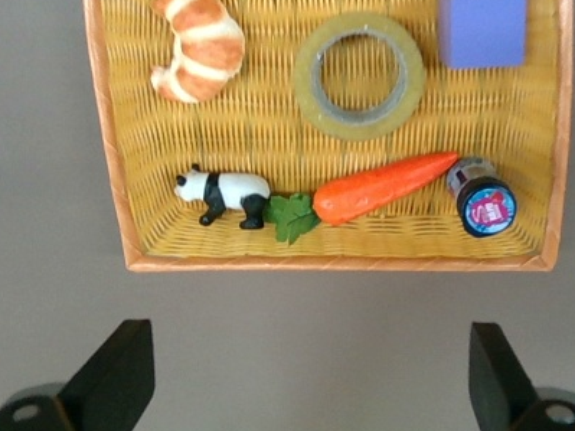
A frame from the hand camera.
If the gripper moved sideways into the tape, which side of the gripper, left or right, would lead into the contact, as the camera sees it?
Right.
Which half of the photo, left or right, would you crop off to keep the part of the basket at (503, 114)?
Left.
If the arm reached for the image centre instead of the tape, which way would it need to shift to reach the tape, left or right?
Right.
